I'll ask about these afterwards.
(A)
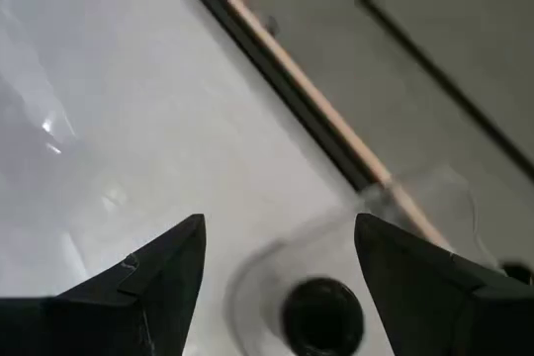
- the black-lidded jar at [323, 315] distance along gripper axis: 4.9 centimetres.
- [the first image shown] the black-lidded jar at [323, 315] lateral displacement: 2.7 centimetres right.
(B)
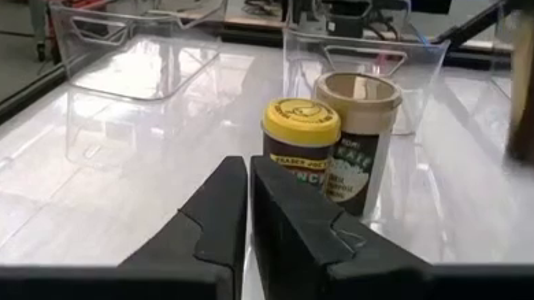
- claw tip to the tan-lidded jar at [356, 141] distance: 21.8 centimetres.
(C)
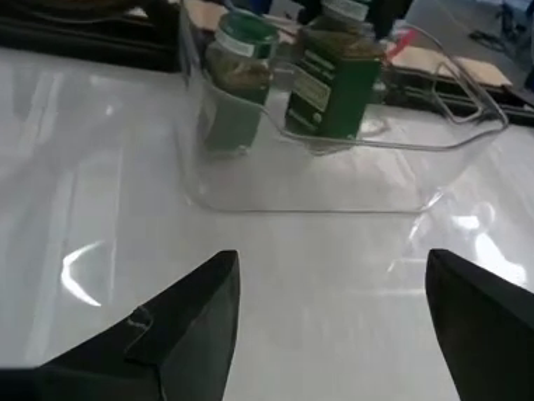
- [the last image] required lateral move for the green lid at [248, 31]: Left.
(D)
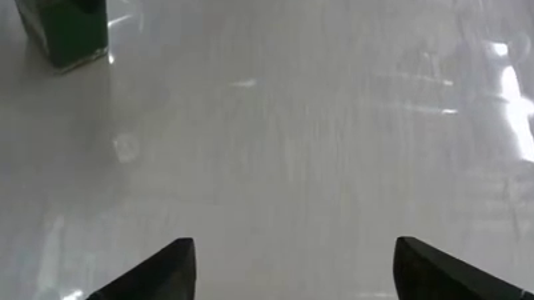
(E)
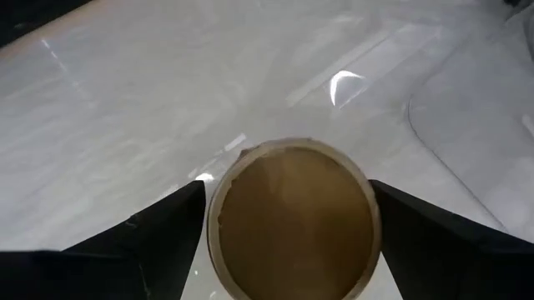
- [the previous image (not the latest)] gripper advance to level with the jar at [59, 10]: 16.3 centimetres.
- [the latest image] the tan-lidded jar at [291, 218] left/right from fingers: 0.3 centimetres left.
